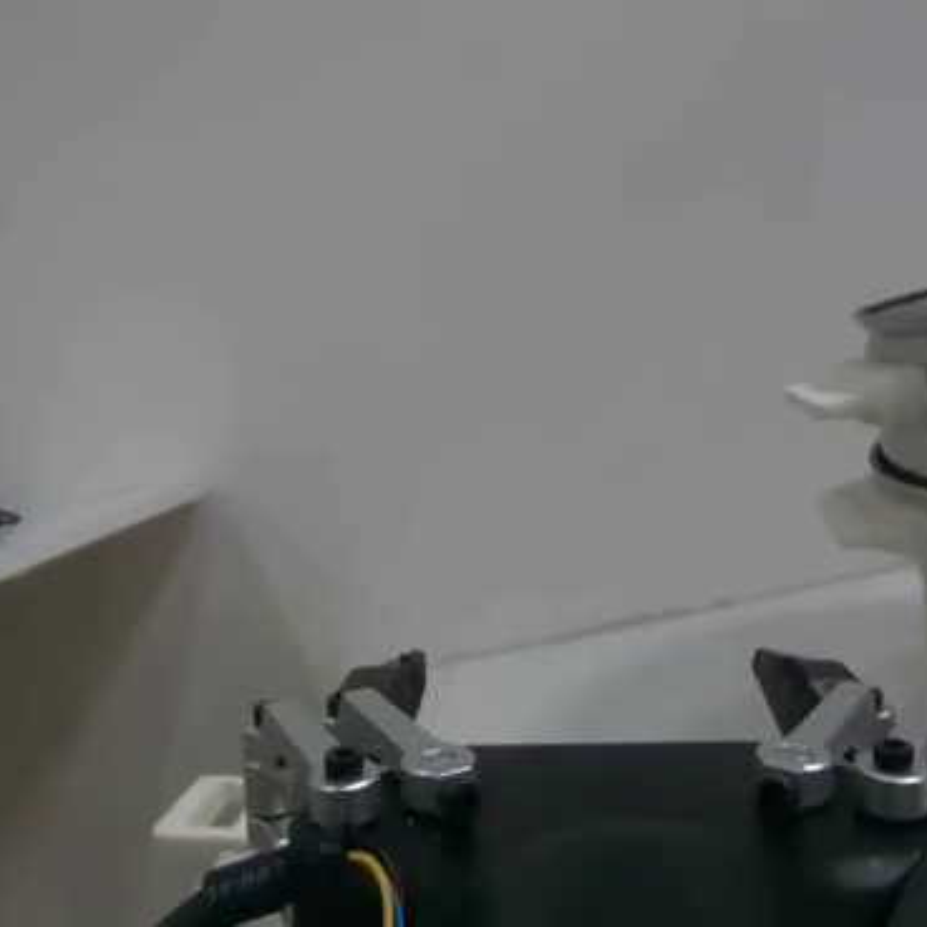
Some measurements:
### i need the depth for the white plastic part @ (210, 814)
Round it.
The depth is 0.35 m.

